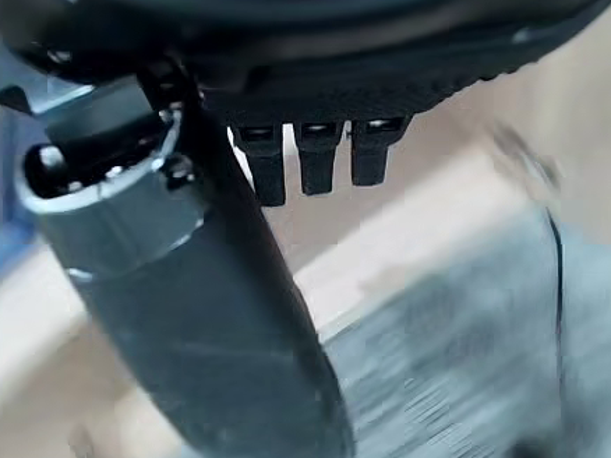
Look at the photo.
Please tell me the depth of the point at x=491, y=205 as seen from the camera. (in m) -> 0.607 m or so.
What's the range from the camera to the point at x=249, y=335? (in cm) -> 7.5 cm or so.
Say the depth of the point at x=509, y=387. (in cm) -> It's roughly 57.0 cm from the lens.
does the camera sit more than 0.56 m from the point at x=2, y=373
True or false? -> false
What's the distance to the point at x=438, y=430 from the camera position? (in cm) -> It's about 58.7 cm away.
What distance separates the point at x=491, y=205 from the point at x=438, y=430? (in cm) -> Straight line: 31.6 cm.
